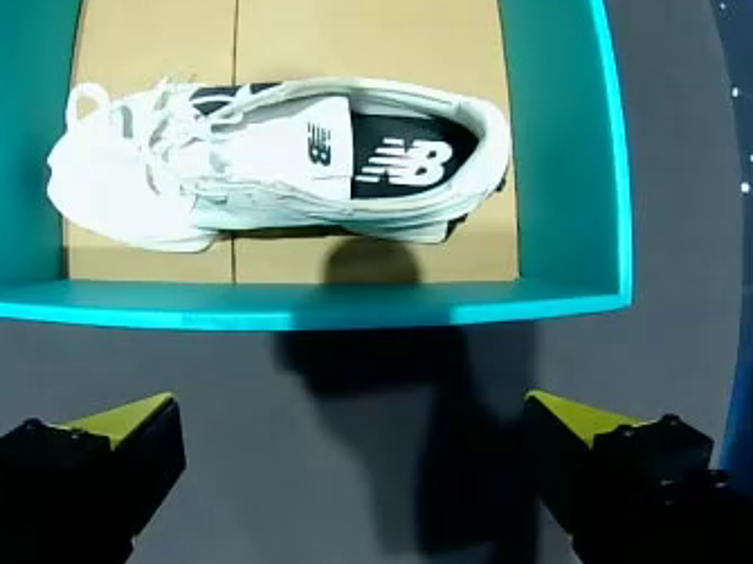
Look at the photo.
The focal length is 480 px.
### If I want to set a napkin beside the white sneaker on the side away from the white tongue, which side of the white sneaker is that in the image, left or right?
A: left B: right
A

### Is the white sneaker lost if only the right half of the frame is kept?
A: yes B: no
A

